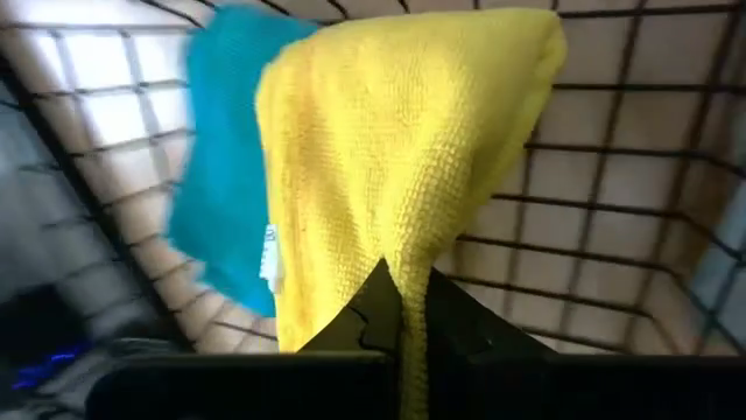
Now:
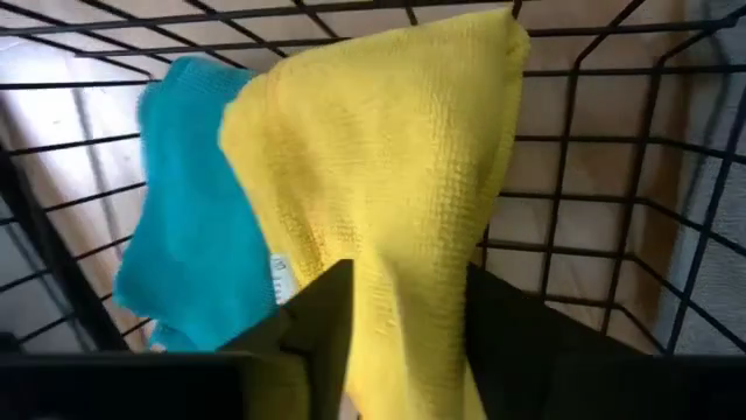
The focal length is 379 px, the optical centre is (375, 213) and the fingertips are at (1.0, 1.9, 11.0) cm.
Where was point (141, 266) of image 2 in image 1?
[188, 209]
